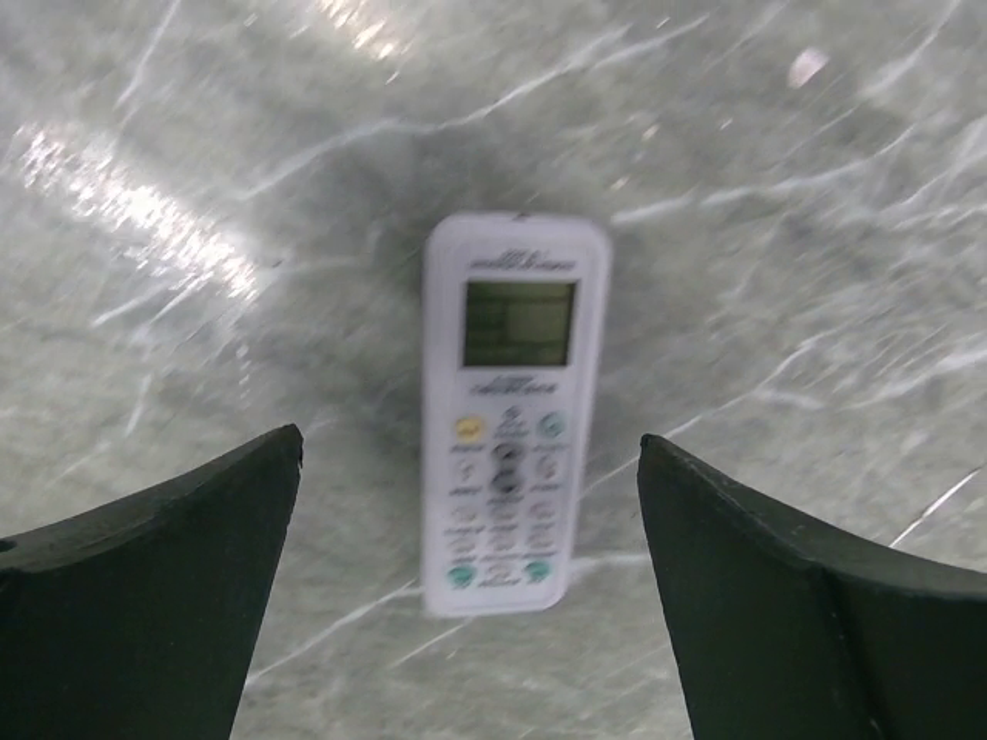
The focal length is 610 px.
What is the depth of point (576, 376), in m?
0.17
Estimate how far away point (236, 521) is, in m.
0.11
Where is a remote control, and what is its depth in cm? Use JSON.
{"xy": [512, 413], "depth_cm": 17.4}
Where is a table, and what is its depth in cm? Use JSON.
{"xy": [802, 185], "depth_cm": 18.4}
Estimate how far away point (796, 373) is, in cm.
21.1
